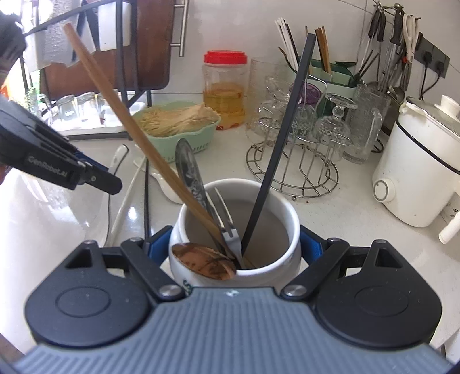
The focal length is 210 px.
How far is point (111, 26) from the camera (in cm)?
26.0
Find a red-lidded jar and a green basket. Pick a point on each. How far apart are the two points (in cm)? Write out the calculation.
Red-lidded jar: pixel (224, 68), depth ≈ 38.4 cm
Green basket: pixel (198, 139), depth ≈ 34.1 cm
Difference across the image ≈ 16.1 cm
Depth difference = 38.4 − 34.1 = 4.3 cm
Distance = √(difference across the image² + depth difference²) = √(16.1² + 4.3²) = 16.7 cm
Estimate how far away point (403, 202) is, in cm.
26.1
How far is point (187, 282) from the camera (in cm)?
9.1
